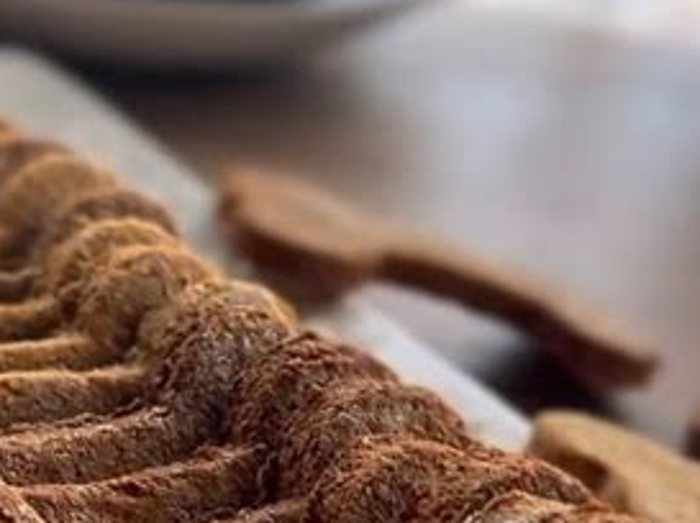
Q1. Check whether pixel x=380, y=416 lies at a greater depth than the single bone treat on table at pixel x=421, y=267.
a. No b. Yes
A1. a. No

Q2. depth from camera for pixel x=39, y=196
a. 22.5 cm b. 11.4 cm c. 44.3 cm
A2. c. 44.3 cm

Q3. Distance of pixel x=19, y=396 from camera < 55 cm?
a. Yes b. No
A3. a. Yes

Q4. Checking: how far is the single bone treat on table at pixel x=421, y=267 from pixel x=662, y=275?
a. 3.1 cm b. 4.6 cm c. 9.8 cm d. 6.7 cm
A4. d. 6.7 cm

